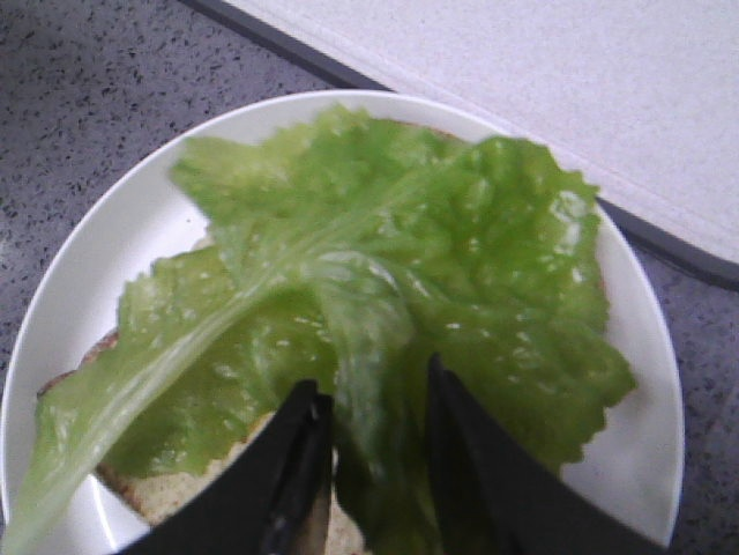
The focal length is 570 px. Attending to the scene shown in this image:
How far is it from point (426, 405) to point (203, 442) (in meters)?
0.060

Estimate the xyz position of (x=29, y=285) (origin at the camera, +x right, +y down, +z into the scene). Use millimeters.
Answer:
(-115, 7, 197)

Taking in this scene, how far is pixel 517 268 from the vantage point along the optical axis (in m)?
0.145

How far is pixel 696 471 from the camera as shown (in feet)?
0.525

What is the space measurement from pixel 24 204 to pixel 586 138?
198 millimetres

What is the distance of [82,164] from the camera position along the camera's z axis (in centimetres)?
21.0

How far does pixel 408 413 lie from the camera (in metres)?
0.113

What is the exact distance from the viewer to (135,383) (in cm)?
11.9

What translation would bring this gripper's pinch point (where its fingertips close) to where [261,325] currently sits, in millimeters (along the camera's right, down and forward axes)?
(-28, -17, 21)

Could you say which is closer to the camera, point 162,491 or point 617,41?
point 162,491

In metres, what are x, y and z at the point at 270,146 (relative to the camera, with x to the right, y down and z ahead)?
(-0.028, -0.035, 0.169)

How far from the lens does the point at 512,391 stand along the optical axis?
129 millimetres

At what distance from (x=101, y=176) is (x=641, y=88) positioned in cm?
19.1

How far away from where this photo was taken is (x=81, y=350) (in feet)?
0.577

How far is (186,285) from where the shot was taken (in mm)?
143

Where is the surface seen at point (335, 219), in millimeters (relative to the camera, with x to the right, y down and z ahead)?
(-8, -11, 143)

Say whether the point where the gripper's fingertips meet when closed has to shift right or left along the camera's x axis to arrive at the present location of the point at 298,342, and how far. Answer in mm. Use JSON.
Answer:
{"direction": "left", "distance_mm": 19}

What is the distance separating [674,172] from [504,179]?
7.3 cm

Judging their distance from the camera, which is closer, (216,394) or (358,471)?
(358,471)

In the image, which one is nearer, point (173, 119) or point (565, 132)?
point (565, 132)

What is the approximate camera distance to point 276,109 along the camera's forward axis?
0.186 m

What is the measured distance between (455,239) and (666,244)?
0.077 m

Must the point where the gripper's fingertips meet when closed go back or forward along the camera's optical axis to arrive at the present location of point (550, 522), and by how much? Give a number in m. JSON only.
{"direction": "back", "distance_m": 0.051}

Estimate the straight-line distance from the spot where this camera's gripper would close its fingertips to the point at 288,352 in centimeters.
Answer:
3.1

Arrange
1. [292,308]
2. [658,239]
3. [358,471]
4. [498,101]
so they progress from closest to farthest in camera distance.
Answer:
[358,471] → [292,308] → [658,239] → [498,101]

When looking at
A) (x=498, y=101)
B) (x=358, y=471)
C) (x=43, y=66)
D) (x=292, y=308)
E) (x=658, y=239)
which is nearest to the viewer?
(x=358, y=471)

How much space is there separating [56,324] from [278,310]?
83 mm
